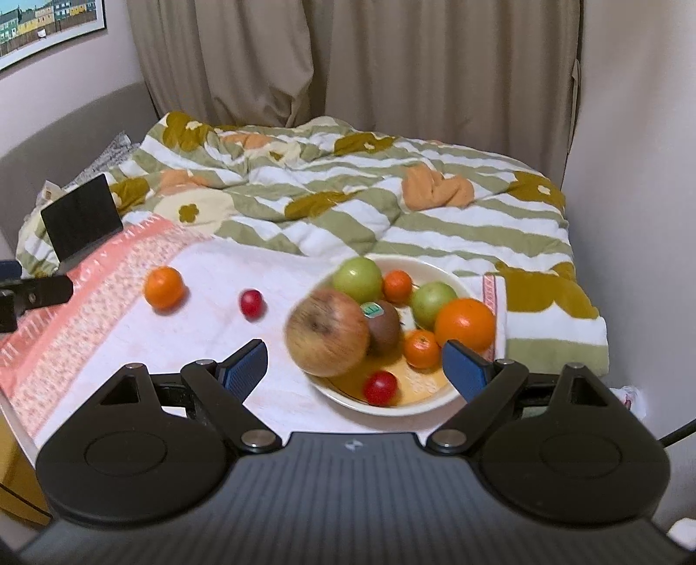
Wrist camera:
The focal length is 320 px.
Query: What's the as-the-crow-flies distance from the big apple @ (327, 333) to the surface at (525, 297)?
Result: Roughly 39.9 cm in a straight line.
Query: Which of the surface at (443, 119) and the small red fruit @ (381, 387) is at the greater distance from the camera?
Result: The surface at (443, 119) is farther.
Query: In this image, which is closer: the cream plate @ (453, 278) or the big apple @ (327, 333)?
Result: The nearer one is the big apple.
